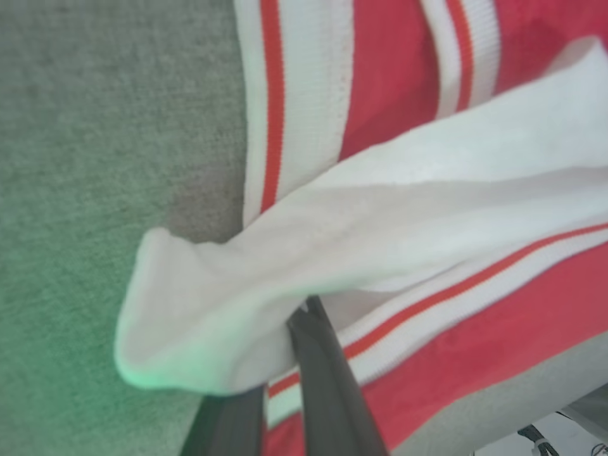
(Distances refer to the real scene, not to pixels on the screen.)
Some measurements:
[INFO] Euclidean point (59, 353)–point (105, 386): 0.015 m
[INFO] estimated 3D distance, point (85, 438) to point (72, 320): 0.037 m
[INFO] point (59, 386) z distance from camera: 0.064 m
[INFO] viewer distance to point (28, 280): 0.055 m
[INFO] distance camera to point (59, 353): 0.062 m
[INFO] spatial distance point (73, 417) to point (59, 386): 0.011 m
